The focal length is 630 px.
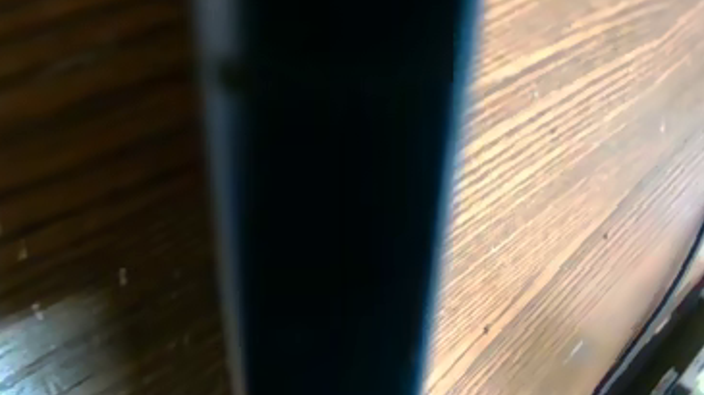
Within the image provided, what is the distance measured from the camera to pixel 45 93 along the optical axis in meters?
0.07

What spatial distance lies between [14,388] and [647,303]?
36.9 cm

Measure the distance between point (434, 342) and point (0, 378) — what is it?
12.7 cm

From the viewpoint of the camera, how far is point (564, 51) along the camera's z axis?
0.16m

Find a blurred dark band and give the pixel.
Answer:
[330, 184]

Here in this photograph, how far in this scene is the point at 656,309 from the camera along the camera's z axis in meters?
0.41

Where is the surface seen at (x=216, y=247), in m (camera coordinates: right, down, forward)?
(-0.023, 0.008, 0.104)

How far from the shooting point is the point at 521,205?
0.19 metres

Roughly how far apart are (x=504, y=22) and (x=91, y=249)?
9.8cm

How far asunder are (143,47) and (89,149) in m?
0.01

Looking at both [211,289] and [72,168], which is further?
[211,289]

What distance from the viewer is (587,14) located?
164mm

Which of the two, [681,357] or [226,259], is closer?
[226,259]

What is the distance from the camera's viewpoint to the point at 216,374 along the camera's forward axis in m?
0.12

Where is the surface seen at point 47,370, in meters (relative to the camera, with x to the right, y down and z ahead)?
(-0.044, 0.025, 0.090)

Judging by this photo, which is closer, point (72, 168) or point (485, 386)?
point (72, 168)

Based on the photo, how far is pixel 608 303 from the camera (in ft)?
1.04

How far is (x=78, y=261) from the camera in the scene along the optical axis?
86 millimetres
